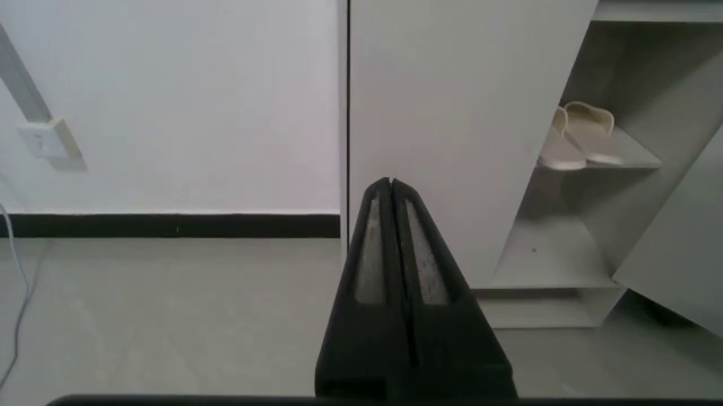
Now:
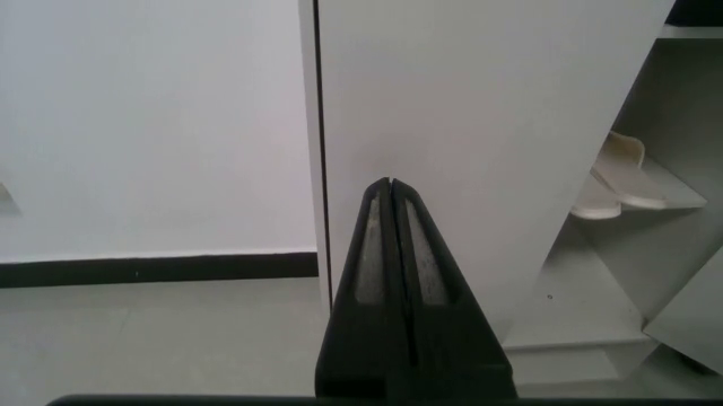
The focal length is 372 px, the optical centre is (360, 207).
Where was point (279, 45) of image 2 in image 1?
[313, 29]
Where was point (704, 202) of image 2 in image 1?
[660, 163]
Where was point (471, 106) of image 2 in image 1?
[462, 65]
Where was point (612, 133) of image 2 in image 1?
[584, 105]
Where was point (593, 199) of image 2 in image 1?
[565, 155]
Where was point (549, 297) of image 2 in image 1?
[534, 250]
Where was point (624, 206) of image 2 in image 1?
[589, 162]
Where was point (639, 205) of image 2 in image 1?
[602, 161]
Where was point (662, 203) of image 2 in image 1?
[621, 160]
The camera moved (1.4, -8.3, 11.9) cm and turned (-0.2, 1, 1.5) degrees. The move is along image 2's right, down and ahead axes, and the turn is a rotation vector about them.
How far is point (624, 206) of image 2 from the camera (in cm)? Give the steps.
Same point in image 1: (589, 162)
Lens distortion: small
Corrected for the turn = (589, 162) rotated by (0.2, -1, -1.5) degrees = (579, 155)
Disparity in y = 155 - 206 = -51 px
Pixels from centre = 155 - 207 = -52 px
Depth = (focal length * move down - pixels from centre * move ahead) / disparity = (372 * (-8.3) - (-52) * 11.9) / (-51) = (-3087.6 - (-618.8)) / (-51) = -2468.8 / (-51) = 48.4 cm
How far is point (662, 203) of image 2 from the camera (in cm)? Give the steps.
Same point in image 1: (621, 160)
Lens distortion: small
Corrected for the turn = (621, 160) rotated by (0.2, -1, -1.5) degrees = (610, 153)
Disparity in x = 610 - 662 = -52 px
Pixels from centre = 610 - 360 = 250 px
Depth = (focal length * move right - pixels from centre * move ahead) / disparity = (372 * 1.4 - 250 * 11.9) / (-52) = (520.8 - 2975) / (-52) = -2454.2 / (-52) = 47.2 cm
